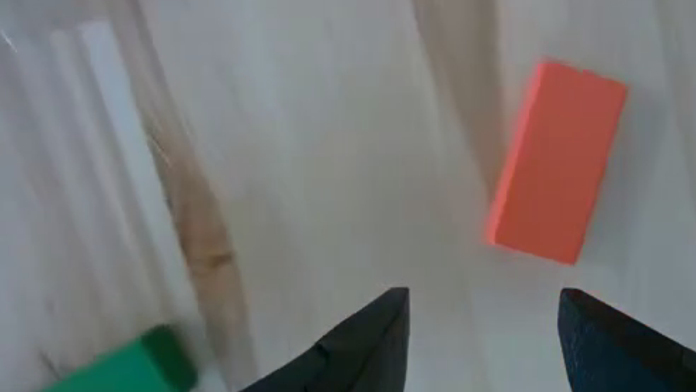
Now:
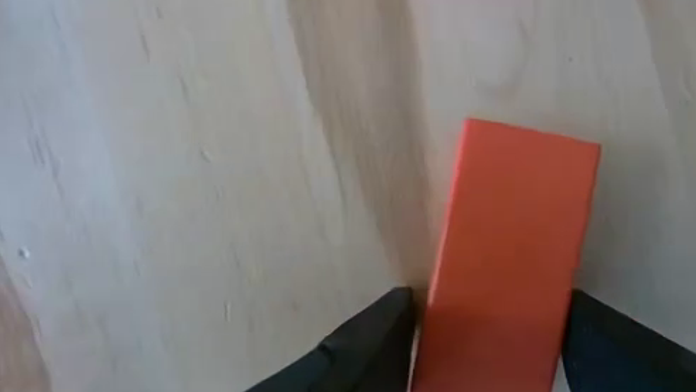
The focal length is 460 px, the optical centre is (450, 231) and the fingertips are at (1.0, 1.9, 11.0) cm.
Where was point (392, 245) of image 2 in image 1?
[475, 154]
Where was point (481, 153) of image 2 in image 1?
[548, 90]
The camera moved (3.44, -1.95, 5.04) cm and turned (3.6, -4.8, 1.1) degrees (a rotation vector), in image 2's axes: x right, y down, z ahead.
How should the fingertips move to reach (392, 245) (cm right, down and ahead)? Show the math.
In image 1: (475, 154)
Lens distortion: small
With the camera's turn undone = (475, 154) rotated by (-3.6, 4.8, -1.1) degrees = (512, 182)
Shift in x = 512 − 392 = 120 px
Pixels from centre = 512 − 450 = 62 px
Depth = (focal length × move right − pixels from centre × move ahead) / shift = (460 × 3.44 − 62 × 5.04) / 120 = (1582.4 − 312.48) / 120 = 1269.92 / 120 = 10.6 cm
Right of the camera = (x − centre x) × depth / focal length = (392 − 450) × 10.6 / 460 = -1.3 cm
Down from the camera = (y − centre y) × depth / focal length = (245 − 231) × 10.6 / 460 = 0.3 cm
Offset = (right, down, depth) − fingertips = (-1.3, 0.3, 10.6) − (1.0, 1.9, 11.0) = (-2.3, -1.6, -0.4) cm
If I closed now, would that point be between the fingertips? maybe
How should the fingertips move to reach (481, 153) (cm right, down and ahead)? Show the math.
In image 1: (548, 90)
Lens distortion: small
With the camera's turn undone = (548, 90) rotated by (-3.6, 4.8, -1.1) degrees = (585, 116)
Shift in x = 585 − 481 = 104 px
Pixels from centre = 585 − 450 = 135 px
Depth = (focal length × move right − pixels from centre × move ahead) / shift = (460 × 3.44 − 135 × 5.04) / 104 = (1582.4 − 680.4) / 104 = 902 / 104 = 8.7 cm
Right of the camera = (x − centre x) × depth / focal length = (481 − 450) × 8.7 / 460 = 0.6 cm
Down from the camera = (y − centre y) × depth / focal length = (153 − 231) × 8.7 / 460 = -1.5 cm
Offset = (right, down, depth) − fingertips = (0.6, -1.5, 8.7) − (1.0, 1.9, 11.0) = (-0.4, -3.4, -2.3) cm
If I closed now, would that point be between the fingertips? no
